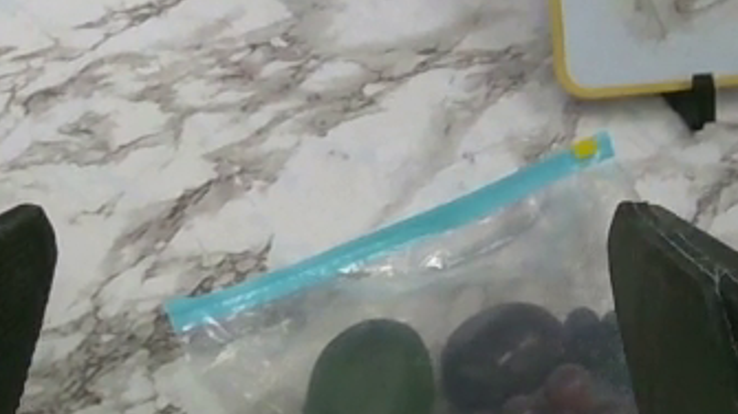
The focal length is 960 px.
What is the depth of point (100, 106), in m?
0.586
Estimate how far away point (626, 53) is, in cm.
59.6
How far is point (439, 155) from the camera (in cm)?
58.1
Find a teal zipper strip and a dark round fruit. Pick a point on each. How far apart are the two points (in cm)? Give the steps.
Teal zipper strip: pixel (194, 311), depth ≈ 47.7 cm
Dark round fruit: pixel (501, 355), depth ≈ 43.9 cm
Difference across the image ≈ 14.9 cm
Depth difference = 47.7 - 43.9 = 3.8 cm
Distance = sqrt(difference across the image^2 + depth difference^2) = sqrt(14.9^2 + 3.8^2) = 15.4 cm
